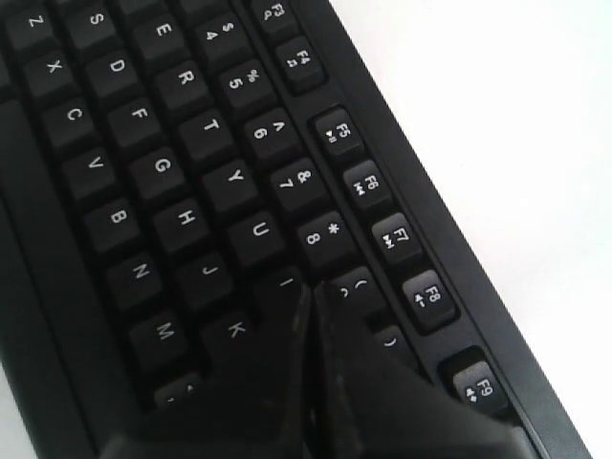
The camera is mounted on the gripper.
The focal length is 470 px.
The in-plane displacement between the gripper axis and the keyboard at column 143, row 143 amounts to 5 cm to the left and 4 cm up.
